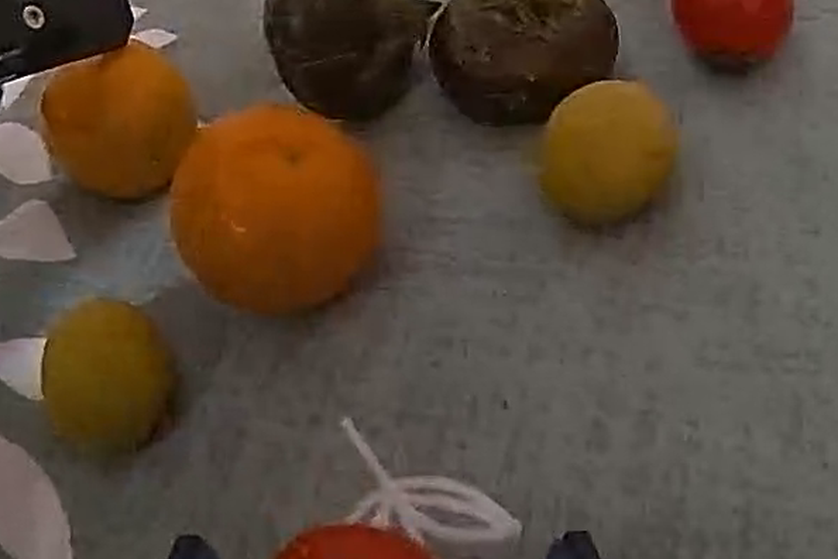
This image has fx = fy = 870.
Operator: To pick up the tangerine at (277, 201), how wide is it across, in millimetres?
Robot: Roughly 38 mm.
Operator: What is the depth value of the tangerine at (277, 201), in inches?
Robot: 5.9 in, roughly.
